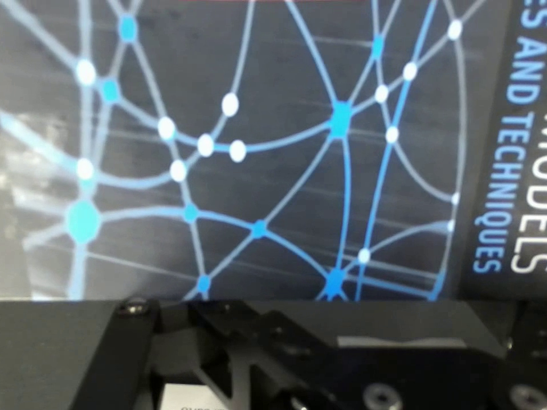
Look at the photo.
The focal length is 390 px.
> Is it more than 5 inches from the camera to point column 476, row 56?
nope
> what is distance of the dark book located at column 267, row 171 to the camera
3.8 inches
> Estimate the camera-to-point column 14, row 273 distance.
4.1 inches
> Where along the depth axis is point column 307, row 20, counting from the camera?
3.4 inches
